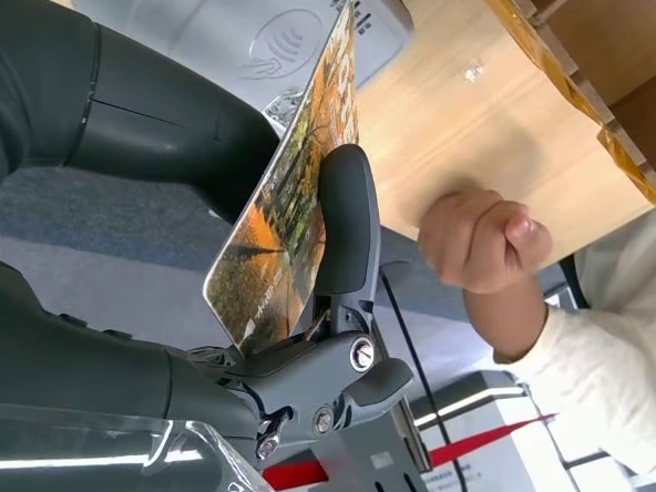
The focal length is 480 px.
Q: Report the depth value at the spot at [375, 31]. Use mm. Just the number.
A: 206
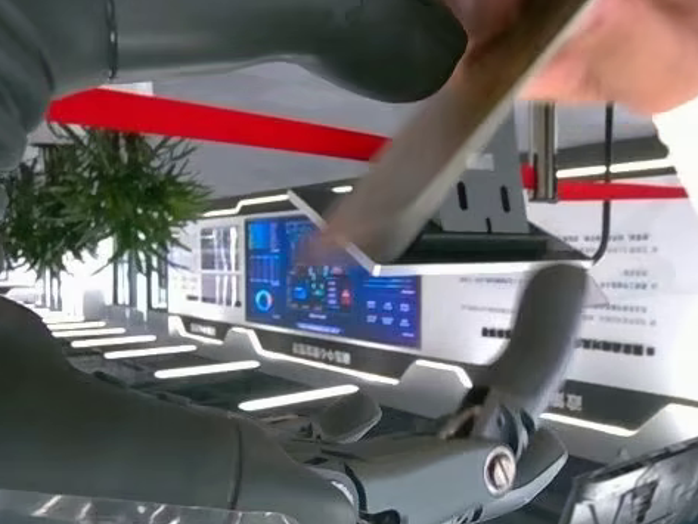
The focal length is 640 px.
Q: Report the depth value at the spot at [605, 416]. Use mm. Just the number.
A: 4806
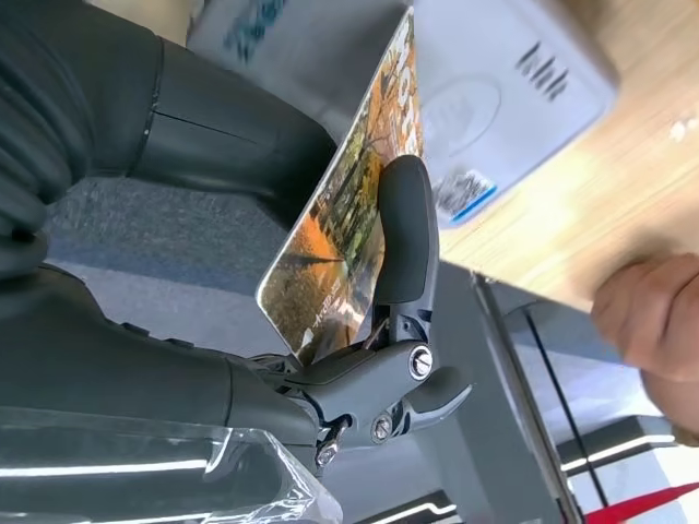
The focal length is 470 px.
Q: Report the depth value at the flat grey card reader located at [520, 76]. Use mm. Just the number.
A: 142
